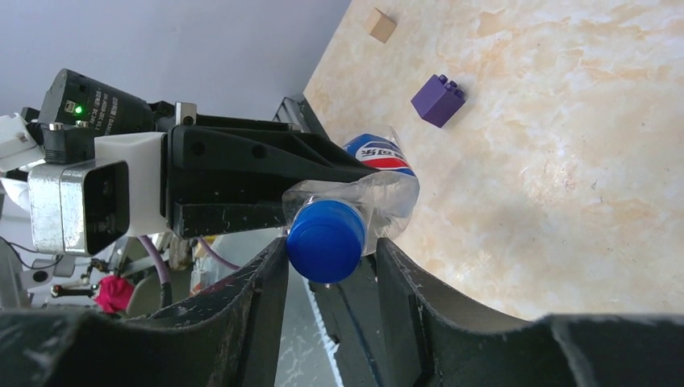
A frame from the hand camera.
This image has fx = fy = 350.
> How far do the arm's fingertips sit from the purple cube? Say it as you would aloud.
Twenty-five centimetres
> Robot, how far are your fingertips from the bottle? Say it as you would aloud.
Two centimetres
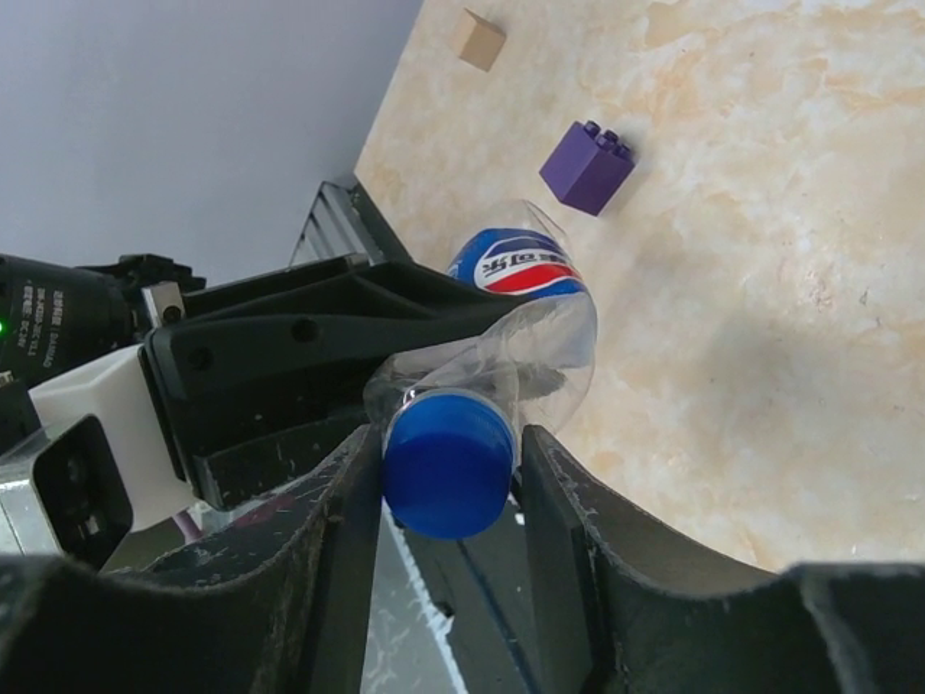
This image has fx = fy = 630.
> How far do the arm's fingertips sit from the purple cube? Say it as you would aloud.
Twenty-five centimetres
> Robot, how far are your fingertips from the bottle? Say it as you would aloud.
One centimetre
